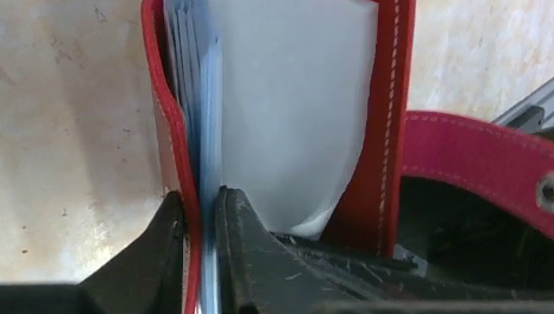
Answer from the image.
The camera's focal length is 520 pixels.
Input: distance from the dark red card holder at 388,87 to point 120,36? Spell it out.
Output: Four inches.
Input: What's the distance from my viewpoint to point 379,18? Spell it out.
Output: Six inches.
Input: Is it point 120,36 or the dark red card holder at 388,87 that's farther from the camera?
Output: Point 120,36.
